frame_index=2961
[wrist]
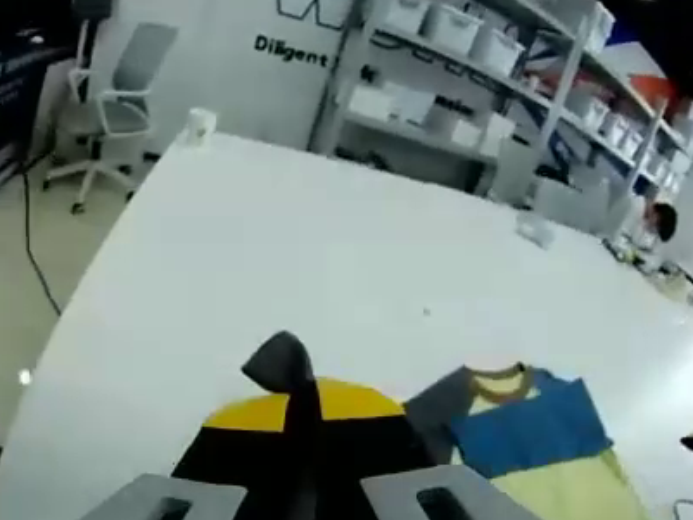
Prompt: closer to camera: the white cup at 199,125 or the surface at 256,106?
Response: the white cup at 199,125

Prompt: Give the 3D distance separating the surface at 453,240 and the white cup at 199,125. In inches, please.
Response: 24.9 inches

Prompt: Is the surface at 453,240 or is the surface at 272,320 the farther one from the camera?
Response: the surface at 453,240

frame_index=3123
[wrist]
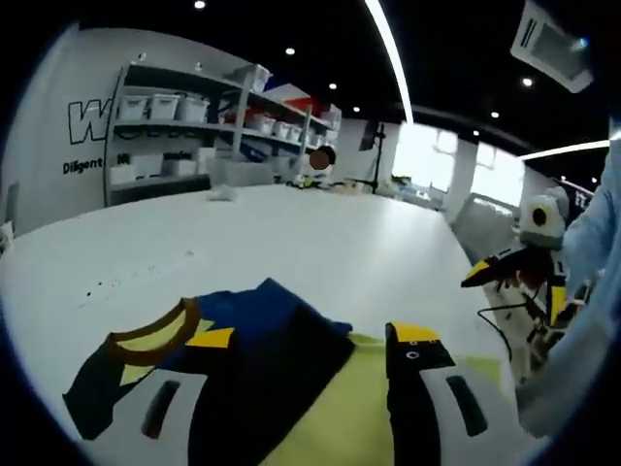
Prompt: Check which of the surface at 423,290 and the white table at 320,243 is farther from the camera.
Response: the white table at 320,243

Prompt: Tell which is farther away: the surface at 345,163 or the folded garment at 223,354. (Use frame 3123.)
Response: the surface at 345,163

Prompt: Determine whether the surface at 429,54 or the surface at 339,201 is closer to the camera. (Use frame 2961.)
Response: the surface at 339,201

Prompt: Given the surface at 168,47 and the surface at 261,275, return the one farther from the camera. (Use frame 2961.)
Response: the surface at 168,47

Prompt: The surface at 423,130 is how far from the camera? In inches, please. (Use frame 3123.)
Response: 177.7 inches

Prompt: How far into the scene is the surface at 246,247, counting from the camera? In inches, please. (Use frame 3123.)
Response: 16.7 inches

